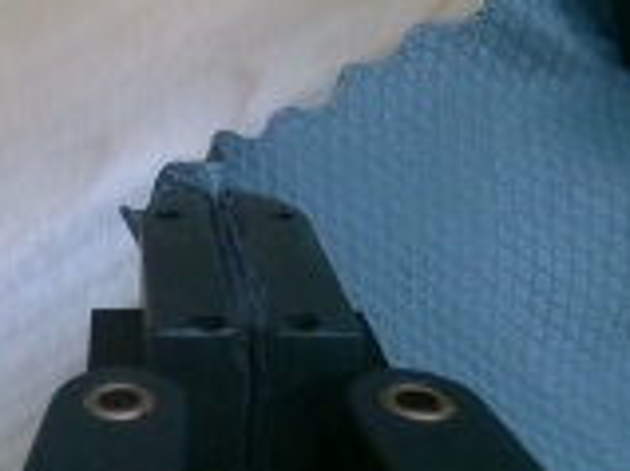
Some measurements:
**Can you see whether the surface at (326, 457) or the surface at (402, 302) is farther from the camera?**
the surface at (402, 302)

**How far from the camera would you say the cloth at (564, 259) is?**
~5.8 inches

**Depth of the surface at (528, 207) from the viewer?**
~5.7 inches

